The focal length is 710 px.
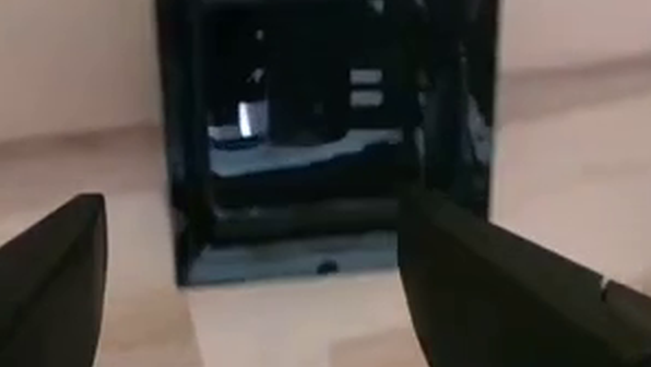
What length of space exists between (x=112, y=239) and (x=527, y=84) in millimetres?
93

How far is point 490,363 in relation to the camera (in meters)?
0.087

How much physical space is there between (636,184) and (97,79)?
120mm

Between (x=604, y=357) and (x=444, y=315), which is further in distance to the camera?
(x=444, y=315)

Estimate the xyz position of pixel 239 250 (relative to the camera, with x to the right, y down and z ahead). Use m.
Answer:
(-0.018, 0.013, 0.142)

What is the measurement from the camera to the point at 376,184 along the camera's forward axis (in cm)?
14.5

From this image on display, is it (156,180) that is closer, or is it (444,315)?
(444,315)

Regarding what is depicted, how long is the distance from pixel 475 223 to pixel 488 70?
0.050 metres

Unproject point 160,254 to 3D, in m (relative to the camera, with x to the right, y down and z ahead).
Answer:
(-0.036, 0.015, 0.151)

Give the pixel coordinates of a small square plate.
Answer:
(330, 112)

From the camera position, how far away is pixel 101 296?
0.100 meters

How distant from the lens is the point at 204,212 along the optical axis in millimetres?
138

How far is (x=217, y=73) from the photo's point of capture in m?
0.128

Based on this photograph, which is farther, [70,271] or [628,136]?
[628,136]

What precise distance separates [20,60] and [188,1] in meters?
0.037

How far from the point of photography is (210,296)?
158 millimetres

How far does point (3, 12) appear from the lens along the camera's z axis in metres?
0.124

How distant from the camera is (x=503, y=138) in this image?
0.160 meters
